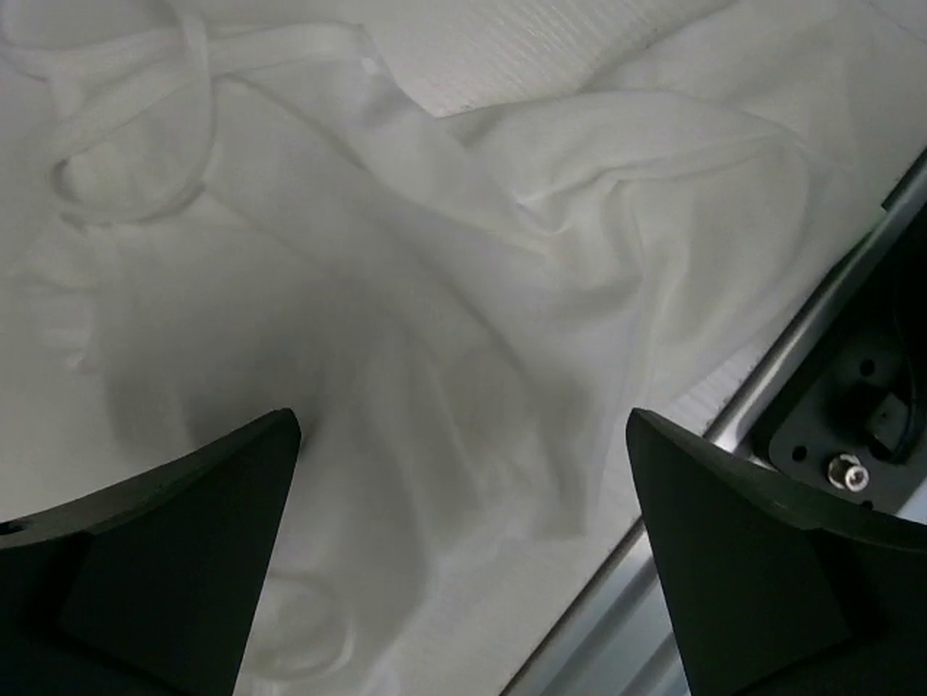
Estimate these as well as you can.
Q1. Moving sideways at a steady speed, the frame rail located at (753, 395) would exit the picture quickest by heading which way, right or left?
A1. right

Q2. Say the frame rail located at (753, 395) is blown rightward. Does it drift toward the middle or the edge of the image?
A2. the edge

